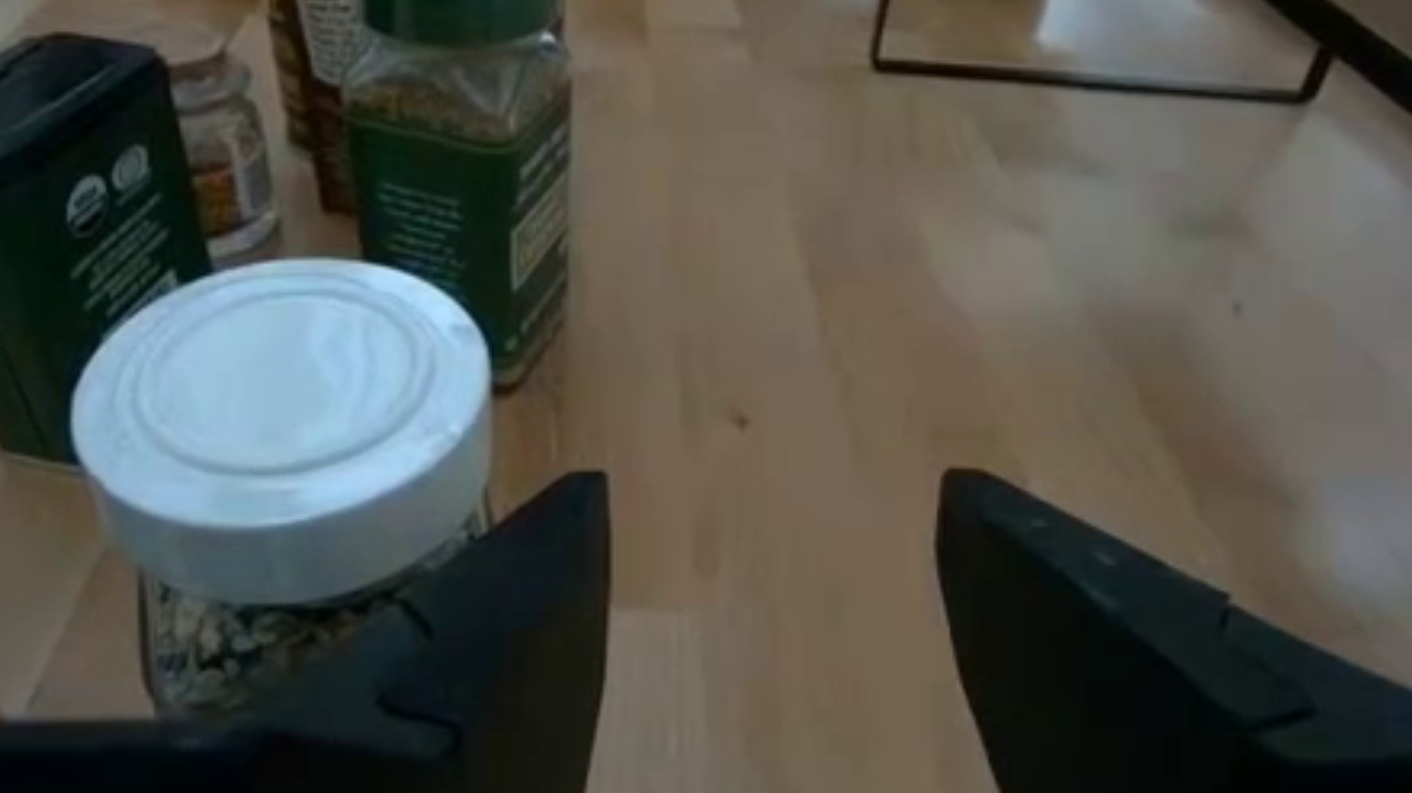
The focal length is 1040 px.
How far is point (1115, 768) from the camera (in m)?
0.071
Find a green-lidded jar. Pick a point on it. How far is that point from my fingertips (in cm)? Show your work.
Where the fingertips would meet: pixel (780, 515), depth ≈ 10.9 cm
Green-lidded jar: pixel (457, 75), depth ≈ 22.7 cm
Ahead = object depth - fingertip depth = 22.7 - 10.9 = 11.8 cm
Right of the fingertips ≈ -5.9 cm
Down from the fingertips ≈ -7.6 cm
Distance = sqrt(ahead^2 + right^2 + down^2) = sqrt(11.8^2 + (-5.9)^2 + (-7.6)^2) = 15.2 cm
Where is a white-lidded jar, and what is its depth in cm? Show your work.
Position in the image: (277, 425)
Opposite edges: (110, 527), (488, 412)
Apparent size = sqrt((488 - 110)^2 + (527 - 412)^2) = 395 px
Physical size ≈ 4.0 cm
Depth = focal length * physical size / apparent size = 1040 * 4.0 / 395 = 10.5 cm
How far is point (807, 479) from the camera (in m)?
0.259
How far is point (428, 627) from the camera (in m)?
0.070
